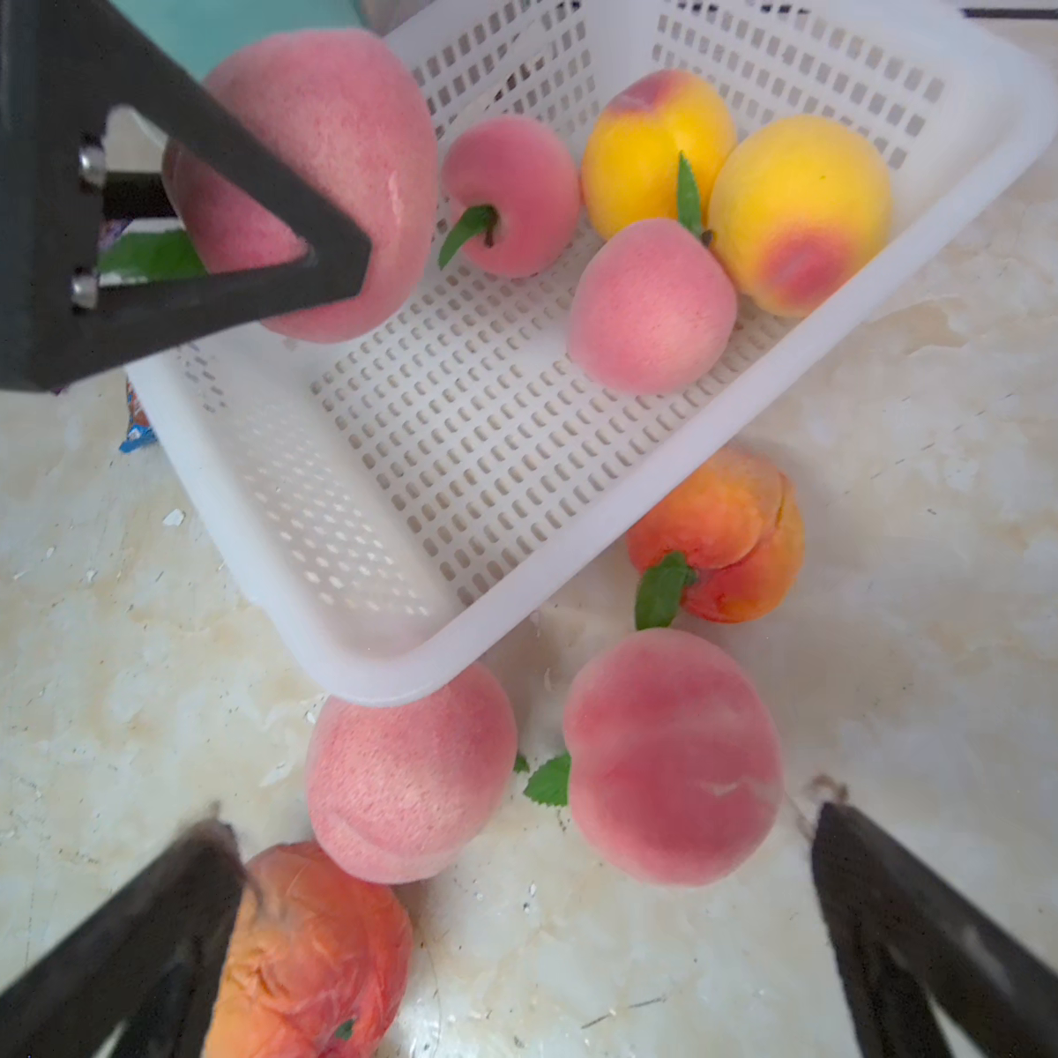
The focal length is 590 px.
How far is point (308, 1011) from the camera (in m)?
0.19
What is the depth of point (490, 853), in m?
0.26
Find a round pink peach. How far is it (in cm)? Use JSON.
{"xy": [670, 733], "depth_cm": 19.8}
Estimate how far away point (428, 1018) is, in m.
0.24
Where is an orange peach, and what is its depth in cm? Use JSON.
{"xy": [324, 938], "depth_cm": 20.4}
